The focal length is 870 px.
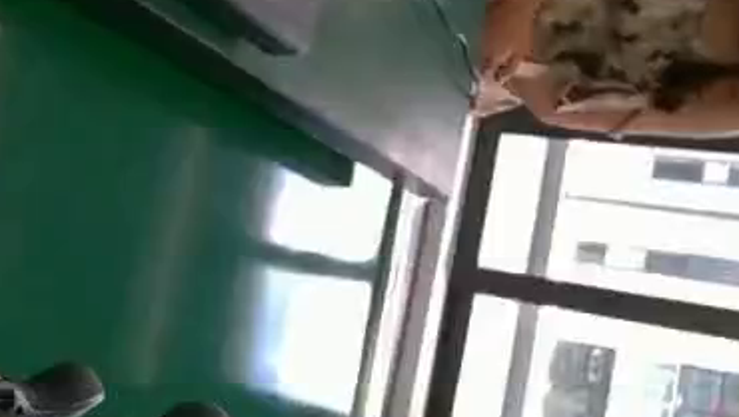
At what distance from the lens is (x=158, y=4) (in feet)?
1.244

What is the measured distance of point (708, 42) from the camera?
3.602 feet

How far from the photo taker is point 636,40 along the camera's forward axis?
1.136 m

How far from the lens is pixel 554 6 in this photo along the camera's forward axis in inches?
45.43

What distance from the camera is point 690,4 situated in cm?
111.0
